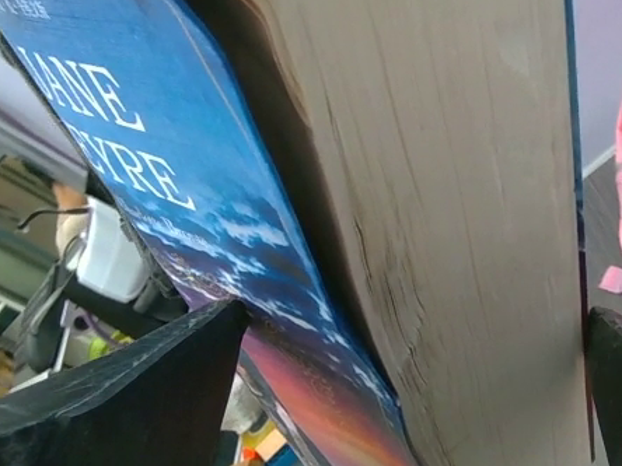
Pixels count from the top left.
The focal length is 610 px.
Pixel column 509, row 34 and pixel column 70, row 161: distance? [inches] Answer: I get 30.8 inches.
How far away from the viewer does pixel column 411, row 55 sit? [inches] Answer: About 3.7 inches.
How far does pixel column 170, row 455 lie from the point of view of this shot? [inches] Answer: Close to 4.3 inches.
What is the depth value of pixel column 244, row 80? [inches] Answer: That's 3.6 inches.
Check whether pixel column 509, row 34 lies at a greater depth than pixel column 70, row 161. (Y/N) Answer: N
